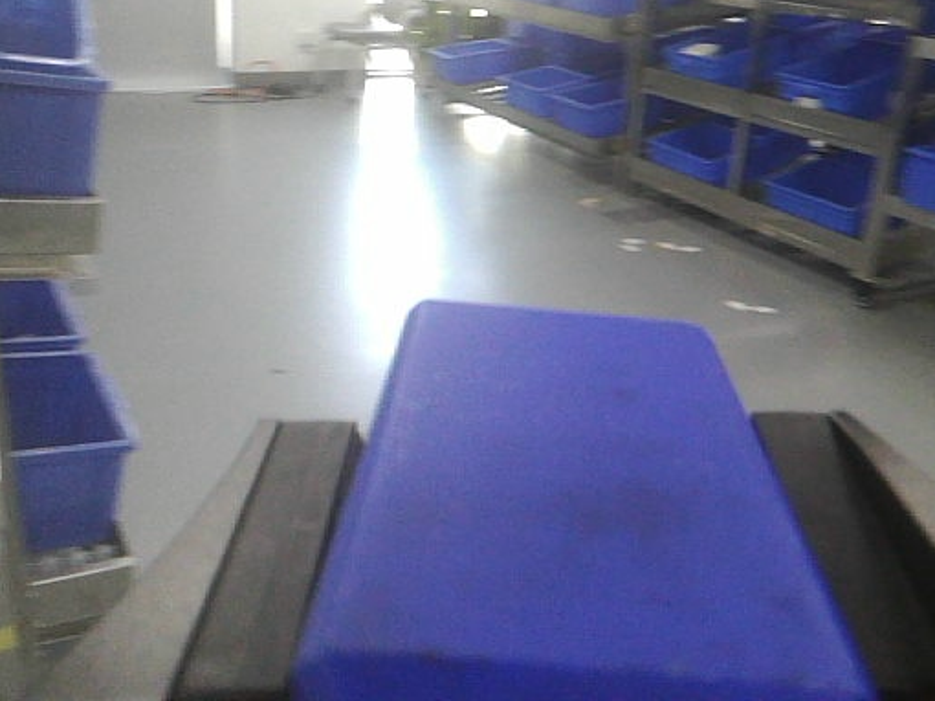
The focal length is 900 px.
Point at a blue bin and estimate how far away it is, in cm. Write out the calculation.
Pixel: (74, 435)
Endpoints: (63, 352), (84, 544)
Apparent size = √((84 − 63)² + (544 − 352)²) = 193 px
Physical size ≈ 31.7 cm
Distance = focal length × physical size ÷ apparent size = 900 × 31.7 ÷ 193 = 147.8 cm
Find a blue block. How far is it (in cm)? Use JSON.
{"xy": [567, 525], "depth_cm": 8.4}
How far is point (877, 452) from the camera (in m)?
0.12
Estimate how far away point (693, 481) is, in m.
0.09
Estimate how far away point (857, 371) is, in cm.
248.3
